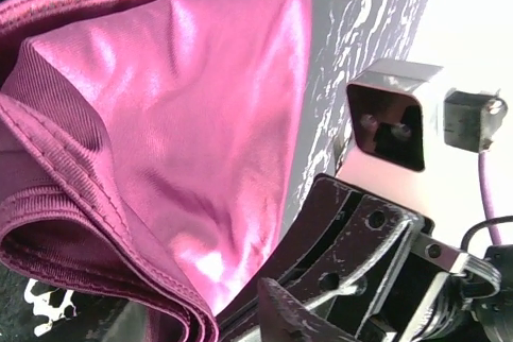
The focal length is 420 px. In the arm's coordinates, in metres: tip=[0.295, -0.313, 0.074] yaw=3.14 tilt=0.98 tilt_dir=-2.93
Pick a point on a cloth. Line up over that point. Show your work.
Cloth: pixel (131, 103)
Going straight down, the gripper lands at: (87, 225)
Offset right in the picture: about 0.027 m
Offset up in the picture: about 0.046 m
Picture right, in the arm's axes = (cos(yaw), sin(yaw)) = (cos(3.14), sin(3.14)) = (-1.000, 0.002)
Picture up, in the arm's axes = (-sin(yaw), cos(yaw)) = (-0.002, -1.000)
Move = offset right * picture right + offset up * picture up = 0.027 * (-1.000, 0.002) + 0.046 * (-0.002, -1.000) = (-0.027, -0.046) m
Goal = tip + move = (0.295, -0.313) + (-0.027, -0.046) = (0.268, -0.359) m
Distance to move = sqrt((-0.027)^2 + (-0.046)^2) = 0.053 m
Lined up before the move (within 0.02 m)? 0.053 >= 0.02, so no
